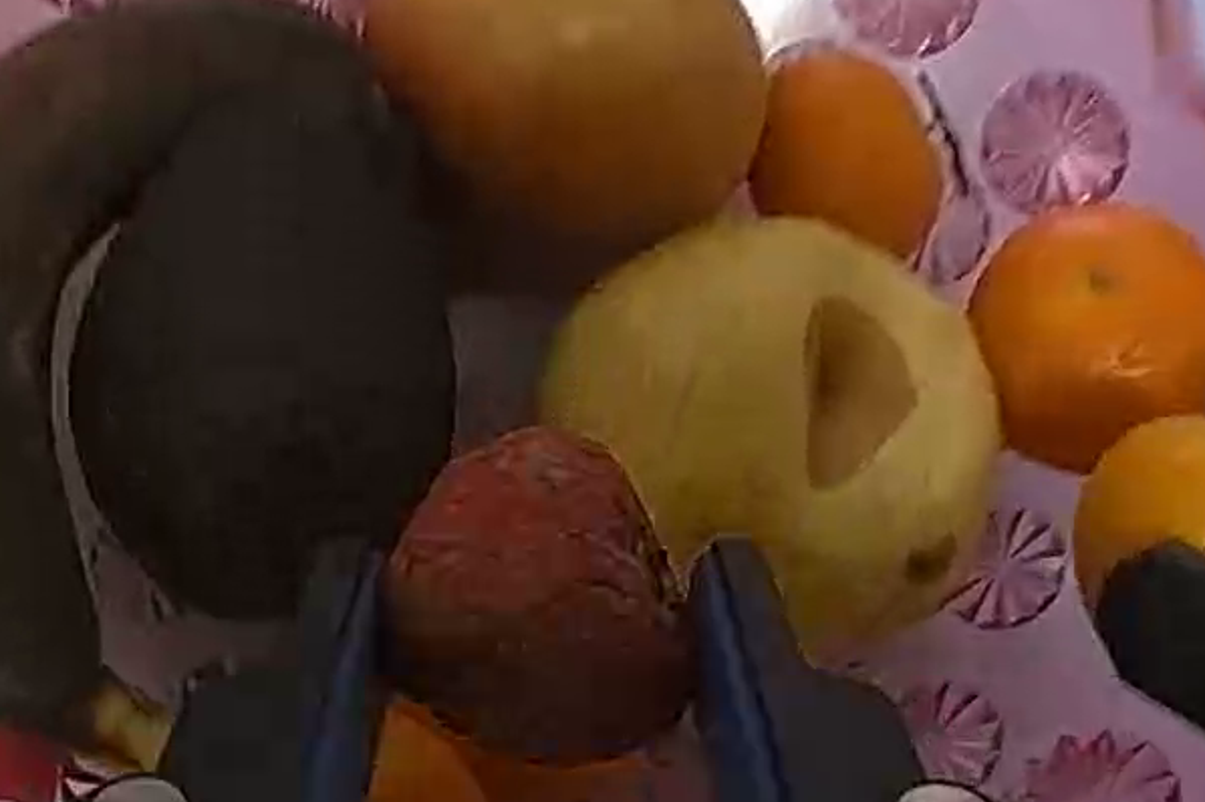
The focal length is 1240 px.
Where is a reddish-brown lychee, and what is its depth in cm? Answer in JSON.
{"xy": [537, 595], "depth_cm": 10.8}
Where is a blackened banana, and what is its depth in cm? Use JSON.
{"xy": [3, 313], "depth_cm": 15.5}
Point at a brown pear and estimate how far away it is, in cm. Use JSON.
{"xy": [569, 93], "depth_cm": 17.9}
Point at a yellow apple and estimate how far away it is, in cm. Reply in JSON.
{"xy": [770, 393], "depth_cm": 16.5}
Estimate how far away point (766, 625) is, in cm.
10.2
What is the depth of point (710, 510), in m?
0.16
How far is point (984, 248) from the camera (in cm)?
22.5
